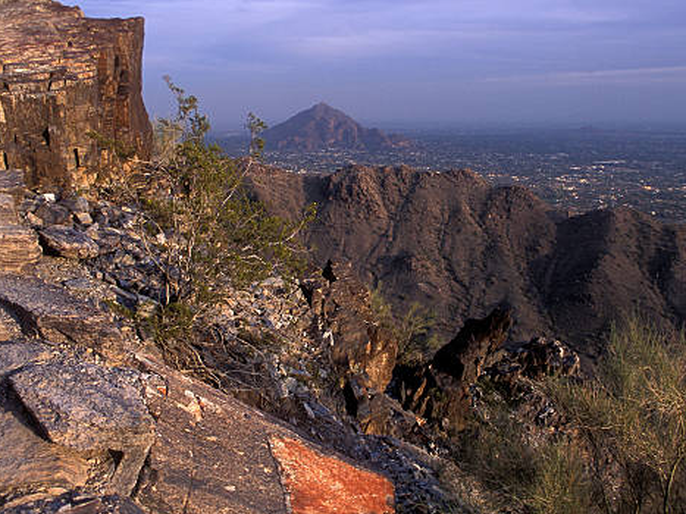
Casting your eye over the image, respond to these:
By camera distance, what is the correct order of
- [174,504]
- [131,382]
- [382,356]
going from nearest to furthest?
1. [174,504]
2. [131,382]
3. [382,356]

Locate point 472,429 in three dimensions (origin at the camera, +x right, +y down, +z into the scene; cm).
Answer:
(190, 253, 764)

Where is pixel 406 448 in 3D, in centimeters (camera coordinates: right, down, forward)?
(88, 266, 730)

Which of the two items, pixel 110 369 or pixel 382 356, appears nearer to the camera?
pixel 110 369

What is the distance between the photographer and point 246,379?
18.6 feet

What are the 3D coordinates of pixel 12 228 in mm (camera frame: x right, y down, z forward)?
(-3040, -264, 5067)

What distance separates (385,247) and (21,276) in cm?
3116

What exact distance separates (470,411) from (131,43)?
8.51 metres

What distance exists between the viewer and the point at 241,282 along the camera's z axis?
17.8 ft

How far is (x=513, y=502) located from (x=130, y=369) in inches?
149

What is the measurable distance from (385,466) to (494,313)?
5154mm

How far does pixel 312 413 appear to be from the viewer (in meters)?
6.07

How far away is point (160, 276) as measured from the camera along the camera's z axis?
6331 millimetres

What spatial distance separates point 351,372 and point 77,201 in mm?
4577

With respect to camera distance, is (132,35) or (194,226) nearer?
(194,226)

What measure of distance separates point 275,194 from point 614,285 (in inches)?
858

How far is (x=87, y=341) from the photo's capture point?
3818 millimetres

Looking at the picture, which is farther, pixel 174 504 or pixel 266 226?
pixel 266 226

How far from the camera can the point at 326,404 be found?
6.82 meters

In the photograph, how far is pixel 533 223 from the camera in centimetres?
3637

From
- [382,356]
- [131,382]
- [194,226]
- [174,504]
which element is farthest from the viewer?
[382,356]

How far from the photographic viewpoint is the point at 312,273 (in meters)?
9.31

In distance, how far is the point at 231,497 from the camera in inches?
127
